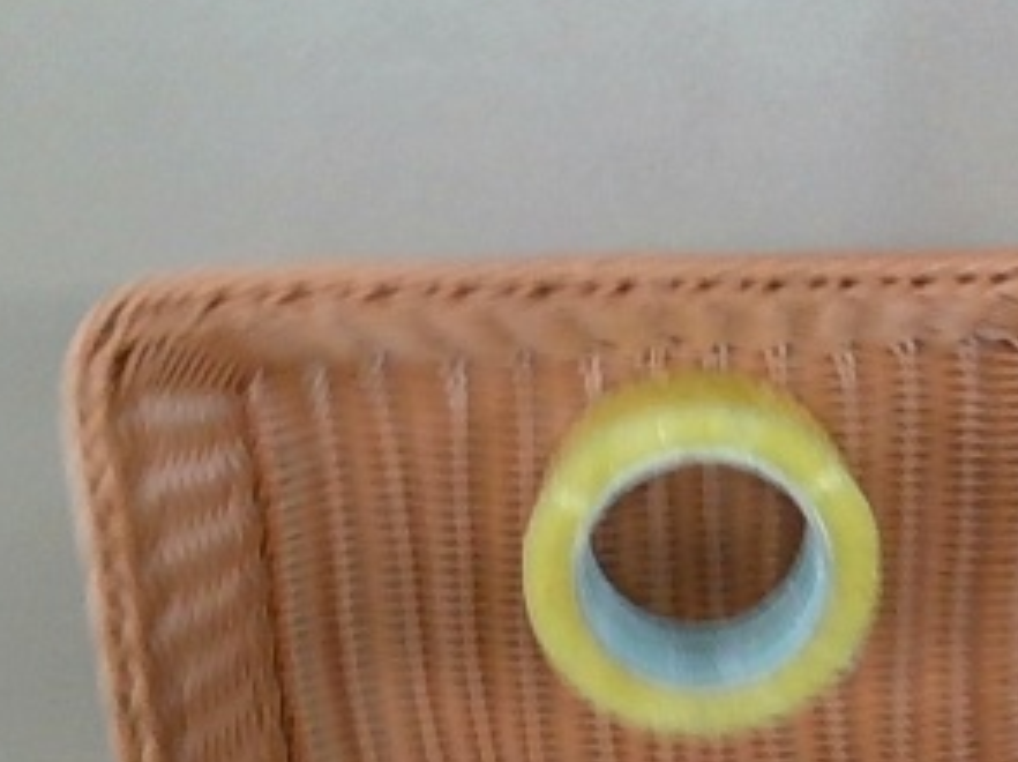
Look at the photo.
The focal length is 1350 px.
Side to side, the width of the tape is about 11 cm.
